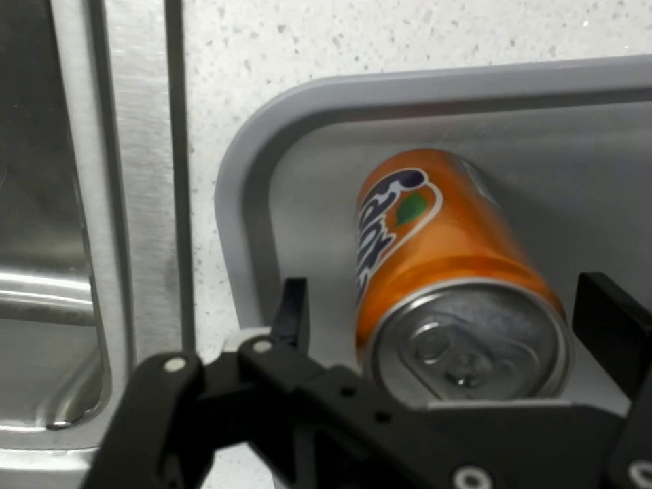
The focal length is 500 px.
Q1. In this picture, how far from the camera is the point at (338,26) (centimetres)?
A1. 18.8 cm.

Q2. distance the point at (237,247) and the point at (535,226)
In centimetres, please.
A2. 13.3 cm.

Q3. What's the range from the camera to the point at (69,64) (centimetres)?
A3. 20.2 cm.

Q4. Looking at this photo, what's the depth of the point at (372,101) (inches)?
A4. 7.3 in.

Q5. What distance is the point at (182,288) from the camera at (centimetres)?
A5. 24.5 cm.

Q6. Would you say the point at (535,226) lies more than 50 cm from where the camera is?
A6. No.

